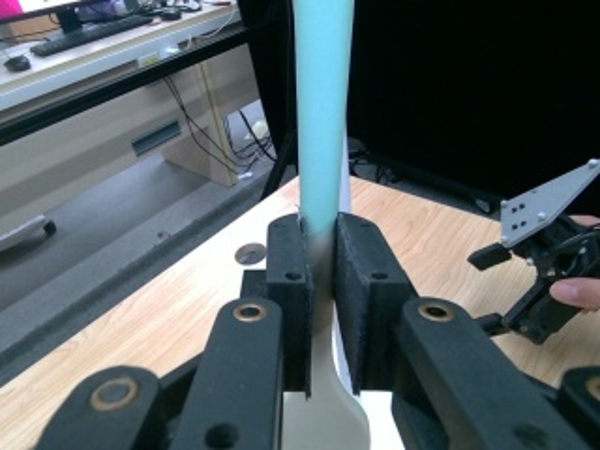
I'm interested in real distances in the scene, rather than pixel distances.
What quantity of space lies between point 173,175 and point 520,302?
200.9 cm

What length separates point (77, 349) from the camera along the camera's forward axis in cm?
50.2

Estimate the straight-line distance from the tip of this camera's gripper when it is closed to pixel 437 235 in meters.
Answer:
0.52

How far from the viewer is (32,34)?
5.395 feet

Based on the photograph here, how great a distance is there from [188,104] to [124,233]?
0.64 metres

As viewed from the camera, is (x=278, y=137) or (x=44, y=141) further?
(x=278, y=137)

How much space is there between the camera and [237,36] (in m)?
1.36

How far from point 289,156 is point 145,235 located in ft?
2.34

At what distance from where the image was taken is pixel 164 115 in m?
1.58

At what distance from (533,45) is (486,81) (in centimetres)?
16.5

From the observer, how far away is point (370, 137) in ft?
5.85

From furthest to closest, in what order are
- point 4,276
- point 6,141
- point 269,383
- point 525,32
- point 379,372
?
point 4,276 → point 525,32 → point 6,141 → point 379,372 → point 269,383

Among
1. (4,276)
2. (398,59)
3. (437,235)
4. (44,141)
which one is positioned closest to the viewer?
(437,235)

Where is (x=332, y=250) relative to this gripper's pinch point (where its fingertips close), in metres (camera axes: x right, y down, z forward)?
(0.004, 0.000, -0.009)

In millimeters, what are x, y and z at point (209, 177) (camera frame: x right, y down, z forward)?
(-466, -244, 2054)

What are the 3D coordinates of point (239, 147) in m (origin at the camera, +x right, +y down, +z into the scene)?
(-0.326, -0.414, 2.148)

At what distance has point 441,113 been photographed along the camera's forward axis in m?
1.50

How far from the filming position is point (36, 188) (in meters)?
1.31

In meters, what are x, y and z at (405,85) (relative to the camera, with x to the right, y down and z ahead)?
(0.389, -0.516, 1.521)

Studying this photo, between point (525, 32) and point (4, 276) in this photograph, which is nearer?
point (525, 32)

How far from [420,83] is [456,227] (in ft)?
3.42

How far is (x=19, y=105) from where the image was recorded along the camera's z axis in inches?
45.64

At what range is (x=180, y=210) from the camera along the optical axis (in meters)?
1.85

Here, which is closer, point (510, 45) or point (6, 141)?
point (6, 141)

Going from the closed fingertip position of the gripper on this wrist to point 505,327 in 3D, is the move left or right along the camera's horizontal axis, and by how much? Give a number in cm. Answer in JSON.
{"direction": "right", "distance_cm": 18.3}

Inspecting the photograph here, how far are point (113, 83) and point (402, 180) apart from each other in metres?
1.30

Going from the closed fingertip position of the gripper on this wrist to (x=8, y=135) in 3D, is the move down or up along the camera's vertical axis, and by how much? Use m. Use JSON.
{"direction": "up", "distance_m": 0.214}
